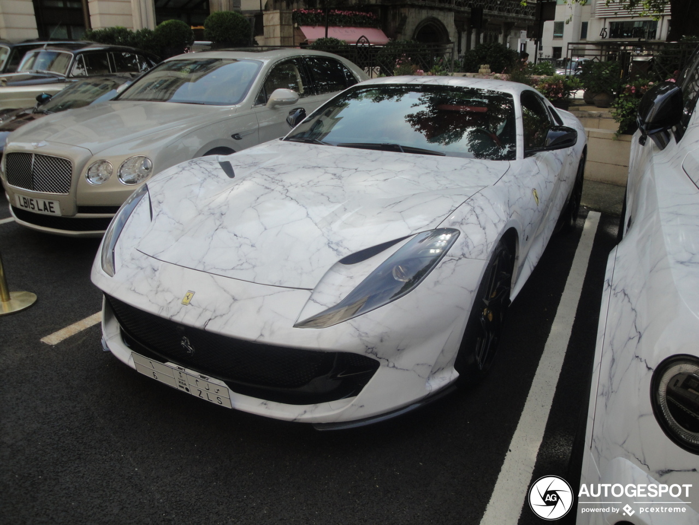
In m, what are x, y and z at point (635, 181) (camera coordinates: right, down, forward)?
(1.57, -0.44, 2.99)

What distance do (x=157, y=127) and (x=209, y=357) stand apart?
2.83 m

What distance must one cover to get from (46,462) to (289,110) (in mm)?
4010

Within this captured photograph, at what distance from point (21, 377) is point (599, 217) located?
5171 mm

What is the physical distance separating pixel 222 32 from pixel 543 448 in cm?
1943

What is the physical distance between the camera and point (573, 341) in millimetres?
3164

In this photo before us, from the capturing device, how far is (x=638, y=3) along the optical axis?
40.5ft

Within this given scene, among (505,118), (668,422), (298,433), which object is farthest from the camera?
(505,118)

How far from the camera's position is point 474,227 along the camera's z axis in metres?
2.31

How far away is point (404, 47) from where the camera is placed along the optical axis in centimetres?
1295

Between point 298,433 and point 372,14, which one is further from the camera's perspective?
point 372,14

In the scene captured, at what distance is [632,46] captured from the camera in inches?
367

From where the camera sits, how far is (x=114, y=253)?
2467 mm

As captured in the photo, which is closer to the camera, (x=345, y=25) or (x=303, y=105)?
(x=303, y=105)

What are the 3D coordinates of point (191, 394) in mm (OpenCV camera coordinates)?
(-625, 521, 2152)

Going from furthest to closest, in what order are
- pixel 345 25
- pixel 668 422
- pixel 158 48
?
pixel 345 25 > pixel 158 48 > pixel 668 422

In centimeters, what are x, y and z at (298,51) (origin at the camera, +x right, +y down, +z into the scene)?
(-55, -226, 582)

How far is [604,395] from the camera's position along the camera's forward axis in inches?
55.0

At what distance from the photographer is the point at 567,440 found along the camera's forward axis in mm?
2328

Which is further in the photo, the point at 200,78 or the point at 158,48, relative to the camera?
the point at 158,48

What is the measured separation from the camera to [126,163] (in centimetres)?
394

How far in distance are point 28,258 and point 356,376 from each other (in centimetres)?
335

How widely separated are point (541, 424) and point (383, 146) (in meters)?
1.79
